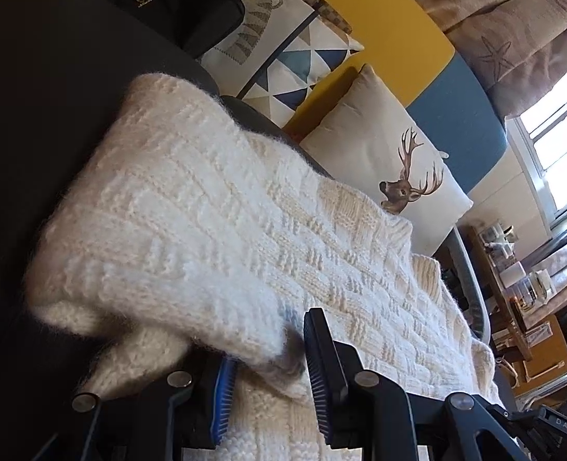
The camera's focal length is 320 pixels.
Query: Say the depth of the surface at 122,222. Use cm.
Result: 9.0 centimeters.
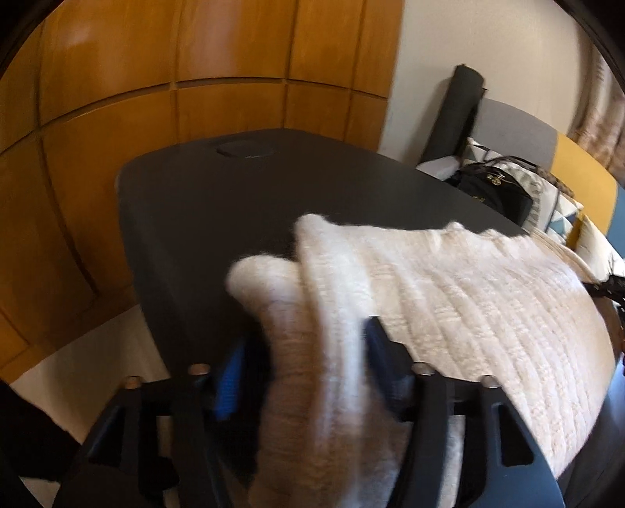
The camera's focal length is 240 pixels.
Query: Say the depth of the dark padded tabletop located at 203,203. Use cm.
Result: 25.3 centimeters.
